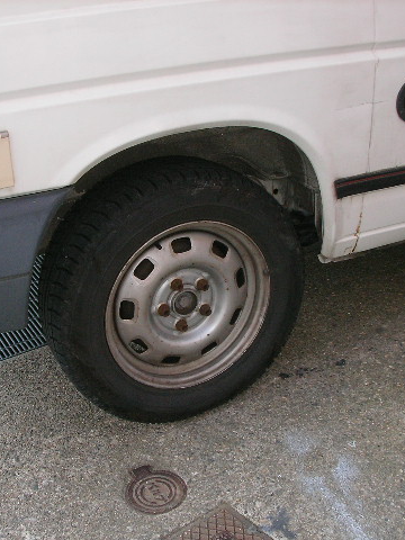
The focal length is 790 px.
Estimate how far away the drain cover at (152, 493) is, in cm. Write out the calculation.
Endpoints: (125, 490), (187, 490)
Real span: about 13.6 cm
Span in pixels = 187 - 125 = 62 px
Depth = focal length * real span / span in pixels = 790 * 13.6 / 62 = 173.3 cm
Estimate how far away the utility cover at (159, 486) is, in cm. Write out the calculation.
Endpoints: (125, 489), (187, 489)
Real span: about 13.6 cm
Span in pixels = 187 - 125 = 62 px
Depth = focal length * real span / span in pixels = 790 * 13.6 / 62 = 173.3 cm
